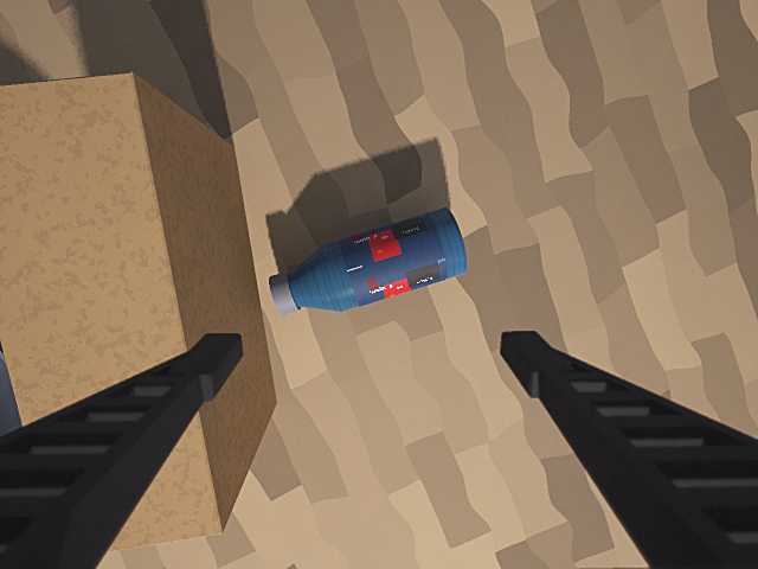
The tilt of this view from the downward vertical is 9°.
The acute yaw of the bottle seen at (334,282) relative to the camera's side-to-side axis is 17°.
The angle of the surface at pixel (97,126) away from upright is 90°.
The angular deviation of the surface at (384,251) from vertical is 69°.
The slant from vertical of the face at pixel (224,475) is 0°.
